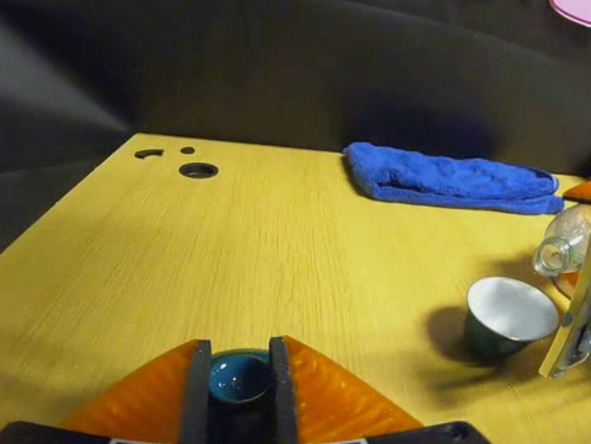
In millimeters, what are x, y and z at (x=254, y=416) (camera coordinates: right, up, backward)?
(-9, -66, -103)

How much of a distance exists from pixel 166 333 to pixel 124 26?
0.472 m

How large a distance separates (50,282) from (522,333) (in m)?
0.376

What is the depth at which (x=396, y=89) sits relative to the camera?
1.813ft

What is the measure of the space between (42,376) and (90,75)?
51.0cm

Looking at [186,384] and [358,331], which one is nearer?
[186,384]

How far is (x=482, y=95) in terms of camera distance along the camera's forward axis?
0.557 metres

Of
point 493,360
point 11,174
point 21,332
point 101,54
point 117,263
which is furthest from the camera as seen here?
point 11,174

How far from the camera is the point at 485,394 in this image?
0.235 meters

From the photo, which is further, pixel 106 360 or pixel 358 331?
pixel 358 331

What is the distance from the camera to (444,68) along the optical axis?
1.720 feet

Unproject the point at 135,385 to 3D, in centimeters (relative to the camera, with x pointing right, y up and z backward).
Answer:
(-4.3, -5.5, -9.7)

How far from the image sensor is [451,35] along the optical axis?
1.589 feet

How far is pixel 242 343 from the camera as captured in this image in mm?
267

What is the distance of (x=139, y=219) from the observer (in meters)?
0.397

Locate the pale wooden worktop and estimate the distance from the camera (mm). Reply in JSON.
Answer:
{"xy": [232, 266], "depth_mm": 349}

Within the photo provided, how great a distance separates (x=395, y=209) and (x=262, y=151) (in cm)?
24.6

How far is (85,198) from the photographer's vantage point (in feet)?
1.364
